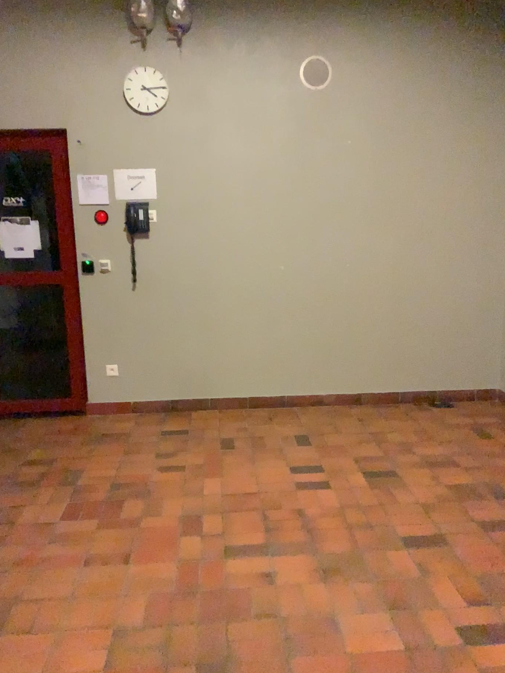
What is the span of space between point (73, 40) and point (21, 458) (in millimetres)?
2821

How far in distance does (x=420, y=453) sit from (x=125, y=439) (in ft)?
6.31

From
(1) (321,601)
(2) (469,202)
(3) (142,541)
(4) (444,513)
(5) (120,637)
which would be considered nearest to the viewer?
(5) (120,637)

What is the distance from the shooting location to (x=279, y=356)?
4.55 m

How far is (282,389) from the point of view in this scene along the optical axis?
4.62m

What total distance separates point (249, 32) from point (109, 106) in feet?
3.63

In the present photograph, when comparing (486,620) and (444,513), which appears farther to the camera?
(444,513)

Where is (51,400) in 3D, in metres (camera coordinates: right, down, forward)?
(-1.57, 0.50, 4.57)

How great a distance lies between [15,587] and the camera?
7.78 feet

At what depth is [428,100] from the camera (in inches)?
166

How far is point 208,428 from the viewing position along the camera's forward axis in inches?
164

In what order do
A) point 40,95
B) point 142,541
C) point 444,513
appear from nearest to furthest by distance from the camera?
point 142,541 < point 444,513 < point 40,95

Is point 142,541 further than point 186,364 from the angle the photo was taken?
No

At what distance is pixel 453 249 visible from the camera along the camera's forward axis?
14.6 ft

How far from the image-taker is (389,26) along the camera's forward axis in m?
4.10

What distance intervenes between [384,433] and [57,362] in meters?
2.56

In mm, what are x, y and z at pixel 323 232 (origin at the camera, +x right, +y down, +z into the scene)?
(534, -775, 4370)

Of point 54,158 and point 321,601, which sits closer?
point 321,601

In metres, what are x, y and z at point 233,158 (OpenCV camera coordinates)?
(-0.14, -1.29, 4.22)

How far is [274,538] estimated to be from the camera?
272 centimetres

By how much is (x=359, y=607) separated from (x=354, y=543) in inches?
17.3

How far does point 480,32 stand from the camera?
4166mm

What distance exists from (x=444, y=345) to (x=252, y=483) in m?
2.13
